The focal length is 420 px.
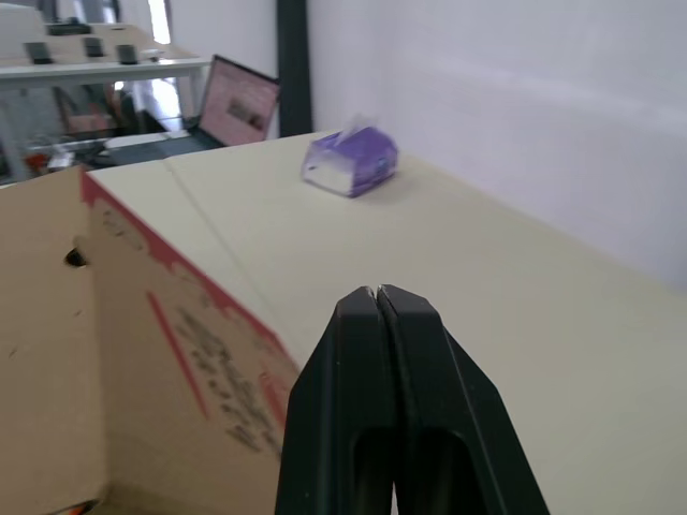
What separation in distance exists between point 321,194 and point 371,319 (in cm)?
53.4

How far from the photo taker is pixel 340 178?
0.58 m

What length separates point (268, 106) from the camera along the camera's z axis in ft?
2.95

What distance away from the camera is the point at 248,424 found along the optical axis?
163mm

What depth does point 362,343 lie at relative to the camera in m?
0.07

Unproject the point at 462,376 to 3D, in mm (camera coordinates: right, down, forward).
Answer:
(18, 19, 66)

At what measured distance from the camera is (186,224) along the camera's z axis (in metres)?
0.52

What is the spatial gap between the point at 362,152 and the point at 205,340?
1.463 ft

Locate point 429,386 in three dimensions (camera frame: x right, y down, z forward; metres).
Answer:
(0.013, 0.019, 0.063)

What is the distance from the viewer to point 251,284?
0.43m

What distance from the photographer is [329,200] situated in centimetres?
58.4

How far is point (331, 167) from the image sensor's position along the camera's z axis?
58.5 centimetres

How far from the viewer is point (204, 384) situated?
165mm

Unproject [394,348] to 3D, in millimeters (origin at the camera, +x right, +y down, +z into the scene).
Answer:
(8, 15, 70)

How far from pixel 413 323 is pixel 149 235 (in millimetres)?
129
